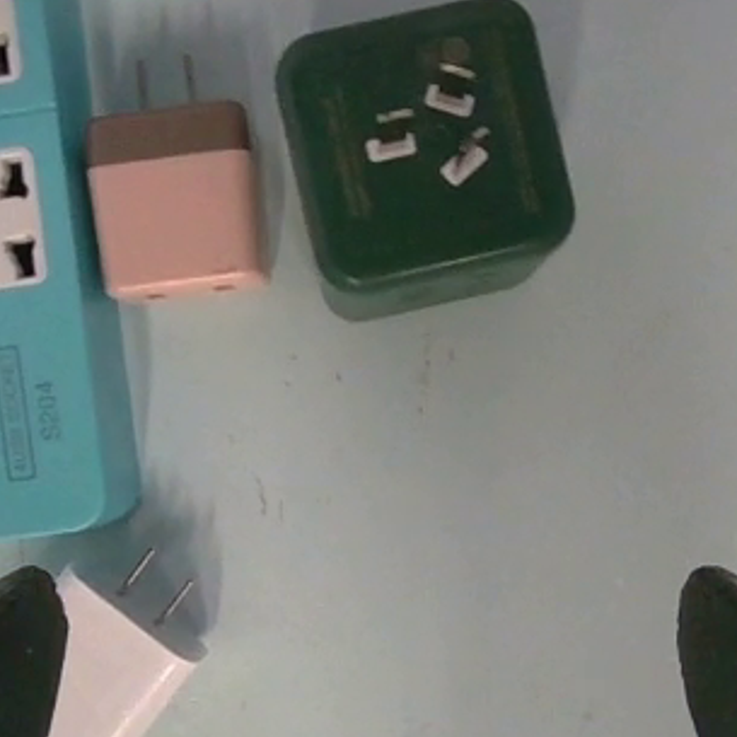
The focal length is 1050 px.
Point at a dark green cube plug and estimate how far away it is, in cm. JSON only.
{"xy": [424, 134], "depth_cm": 21.9}
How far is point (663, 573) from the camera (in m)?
0.278
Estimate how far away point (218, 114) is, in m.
0.255
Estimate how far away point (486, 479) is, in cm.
28.0
